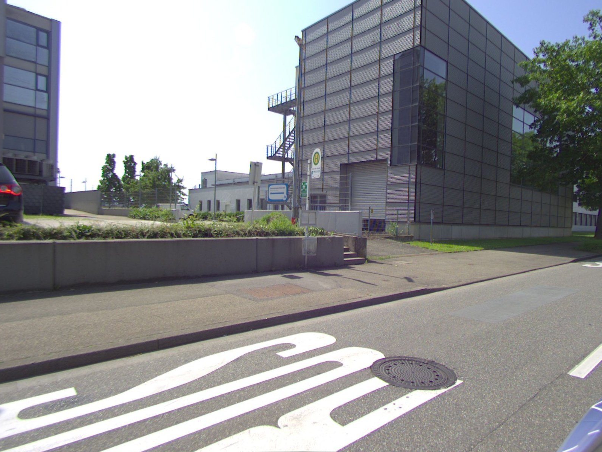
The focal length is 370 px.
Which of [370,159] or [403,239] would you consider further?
[370,159]

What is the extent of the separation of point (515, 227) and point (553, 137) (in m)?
9.67

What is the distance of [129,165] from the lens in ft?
246

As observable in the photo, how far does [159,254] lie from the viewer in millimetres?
7659

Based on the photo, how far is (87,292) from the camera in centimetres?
653

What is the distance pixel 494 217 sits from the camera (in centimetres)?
2866

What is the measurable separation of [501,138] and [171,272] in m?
29.0

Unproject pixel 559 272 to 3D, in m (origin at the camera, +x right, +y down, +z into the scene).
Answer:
(8.05, 1.40, 11.59)

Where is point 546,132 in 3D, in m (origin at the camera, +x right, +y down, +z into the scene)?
(16.42, -6.03, 24.79)

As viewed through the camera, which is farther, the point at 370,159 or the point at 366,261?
the point at 370,159

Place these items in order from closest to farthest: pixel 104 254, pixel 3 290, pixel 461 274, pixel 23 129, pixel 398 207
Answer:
pixel 3 290 → pixel 104 254 → pixel 461 274 → pixel 398 207 → pixel 23 129

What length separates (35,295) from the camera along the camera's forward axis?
6089mm

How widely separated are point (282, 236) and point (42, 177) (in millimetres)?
23352

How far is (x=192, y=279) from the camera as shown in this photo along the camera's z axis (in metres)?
7.98

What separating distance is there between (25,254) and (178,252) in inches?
102

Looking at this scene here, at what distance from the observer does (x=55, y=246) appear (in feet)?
21.4

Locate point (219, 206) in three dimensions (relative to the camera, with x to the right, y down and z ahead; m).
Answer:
(-10.40, -2.43, 47.70)

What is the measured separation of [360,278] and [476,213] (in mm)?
20937

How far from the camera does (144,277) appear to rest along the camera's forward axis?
7.46 m

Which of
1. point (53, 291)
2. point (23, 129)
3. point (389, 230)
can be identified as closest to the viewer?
point (53, 291)

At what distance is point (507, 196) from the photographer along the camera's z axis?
98.9ft

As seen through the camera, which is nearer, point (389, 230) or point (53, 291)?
point (53, 291)

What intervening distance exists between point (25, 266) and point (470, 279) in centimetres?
979
